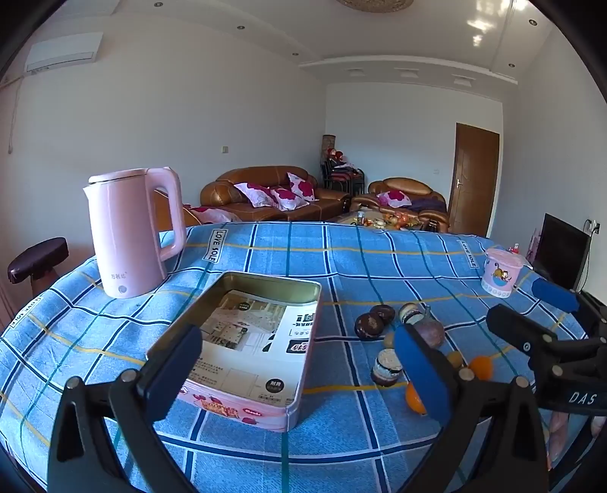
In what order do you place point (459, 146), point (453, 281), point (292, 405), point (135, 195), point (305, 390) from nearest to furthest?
point (292, 405) < point (305, 390) < point (135, 195) < point (453, 281) < point (459, 146)

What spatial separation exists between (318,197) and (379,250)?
302.3 centimetres

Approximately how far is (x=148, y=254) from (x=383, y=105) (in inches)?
182.91

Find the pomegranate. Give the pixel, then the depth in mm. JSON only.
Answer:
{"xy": [431, 332], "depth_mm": 235}

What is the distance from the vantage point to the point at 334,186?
154.10 inches

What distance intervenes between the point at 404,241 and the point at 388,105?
4310mm

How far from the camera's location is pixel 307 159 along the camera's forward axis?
3948 millimetres

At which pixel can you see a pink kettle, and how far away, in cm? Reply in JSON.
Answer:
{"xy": [129, 235], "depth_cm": 30.9}

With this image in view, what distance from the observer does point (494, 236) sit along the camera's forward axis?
9.942 ft

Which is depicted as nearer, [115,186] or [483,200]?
[115,186]

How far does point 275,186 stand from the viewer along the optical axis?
2.929 metres

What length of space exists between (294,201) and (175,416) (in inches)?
103.45

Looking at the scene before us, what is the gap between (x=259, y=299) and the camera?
0.349 meters

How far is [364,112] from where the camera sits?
12.071ft

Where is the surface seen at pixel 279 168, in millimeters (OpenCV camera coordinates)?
(-256, -1297, 3112)

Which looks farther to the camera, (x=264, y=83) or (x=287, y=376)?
(x=264, y=83)

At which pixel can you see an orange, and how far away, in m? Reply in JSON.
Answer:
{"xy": [481, 367], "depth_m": 0.183}

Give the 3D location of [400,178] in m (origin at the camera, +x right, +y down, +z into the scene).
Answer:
(1.787, -1.392, 3.545)

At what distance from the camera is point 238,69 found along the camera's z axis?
2.191m

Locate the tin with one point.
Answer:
(262, 402)

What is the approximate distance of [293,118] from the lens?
3344 mm
